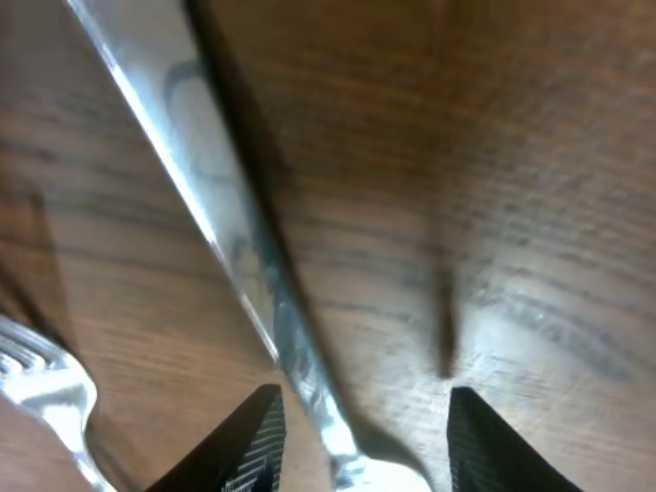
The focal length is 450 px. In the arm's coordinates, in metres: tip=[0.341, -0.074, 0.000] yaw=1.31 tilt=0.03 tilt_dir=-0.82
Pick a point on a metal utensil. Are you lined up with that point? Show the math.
Metal utensil: pixel (138, 29)
Going straight down, the gripper lands at: (361, 373)
Gap right in the image ≈ -0.037 m
Gap up in the image ≈ 0.073 m
Image right, in the arm's axes = (cos(yaw), sin(yaw)) = (cos(1.31), sin(1.31)) = (0.258, 0.966)
Image up, in the arm's axes = (-sin(yaw), cos(yaw)) = (-0.966, 0.258)
Move = gap right × image right + gap up × image up = -0.037 × (0.258, 0.966) + 0.073 × (-0.966, 0.258) = (-0.080, -0.017) m
New position = tip + move = (0.341, -0.074) + (-0.080, -0.017) = (0.261, -0.091) m
Distance to move = √((-0.080)² + (-0.017)²) = 0.082 m
Lined up (within 0.02 m)? 0.082 ≥ 0.02, so no
